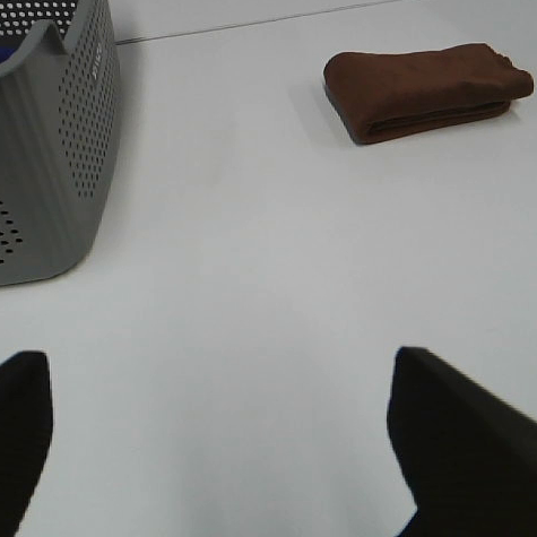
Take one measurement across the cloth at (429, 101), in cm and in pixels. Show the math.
Actual size ≈ 8.0 cm
Edges: (426, 52), (431, 129)
Size in pixels = √((431 - 426)² + (129 - 52)²) = 77 px
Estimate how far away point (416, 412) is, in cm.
10.7
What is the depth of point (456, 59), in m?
0.556
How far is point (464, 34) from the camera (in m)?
0.665
